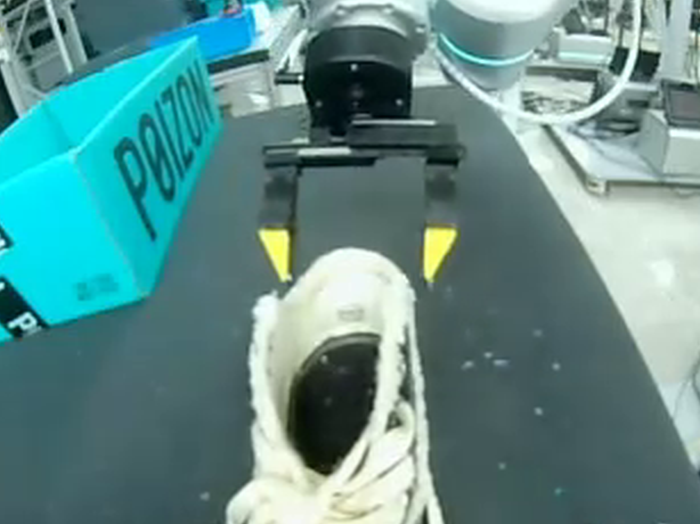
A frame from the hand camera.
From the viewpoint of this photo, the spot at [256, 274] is 16.2 inches away.
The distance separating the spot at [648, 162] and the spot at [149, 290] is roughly 77.1 inches.
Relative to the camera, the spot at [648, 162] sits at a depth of 67.2 inches.
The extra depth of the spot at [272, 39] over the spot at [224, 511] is 44.4 inches.
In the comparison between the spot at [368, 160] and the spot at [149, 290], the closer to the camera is the spot at [368, 160].
